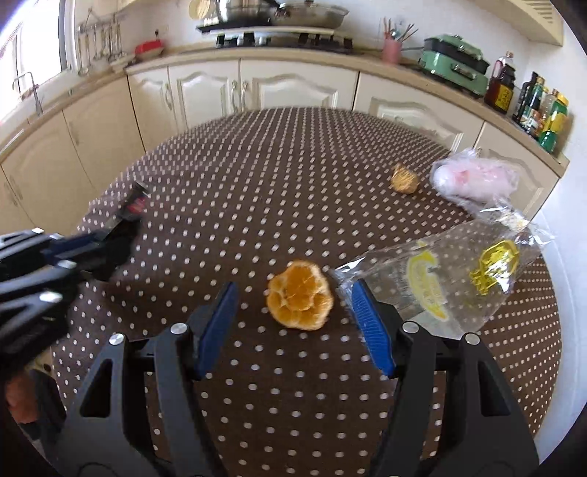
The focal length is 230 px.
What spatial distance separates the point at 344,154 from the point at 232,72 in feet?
2.252

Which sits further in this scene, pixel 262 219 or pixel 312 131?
pixel 312 131

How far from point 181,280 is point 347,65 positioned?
0.668 meters

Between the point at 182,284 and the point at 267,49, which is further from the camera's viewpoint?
the point at 267,49

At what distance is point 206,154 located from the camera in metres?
0.235

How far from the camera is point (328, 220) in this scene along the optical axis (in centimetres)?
17.6

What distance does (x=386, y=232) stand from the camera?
0.171 meters

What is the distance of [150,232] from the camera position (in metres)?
0.155

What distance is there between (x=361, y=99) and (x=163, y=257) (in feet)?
2.174

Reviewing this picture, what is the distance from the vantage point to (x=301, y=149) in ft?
0.820

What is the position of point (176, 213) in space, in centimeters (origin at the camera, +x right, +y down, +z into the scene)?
(-9.9, -1.1, 17.0)

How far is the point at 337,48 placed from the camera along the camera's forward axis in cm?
69.3

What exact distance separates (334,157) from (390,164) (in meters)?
0.068

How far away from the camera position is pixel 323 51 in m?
0.549

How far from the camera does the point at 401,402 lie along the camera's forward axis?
0.040m

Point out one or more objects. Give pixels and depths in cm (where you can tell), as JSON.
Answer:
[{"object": "red bowl", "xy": [148, 48]}, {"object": "orange peel", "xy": [299, 294], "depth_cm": 12.7}]

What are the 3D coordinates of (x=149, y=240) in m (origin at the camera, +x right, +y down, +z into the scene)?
(-0.113, 0.011, 0.150)
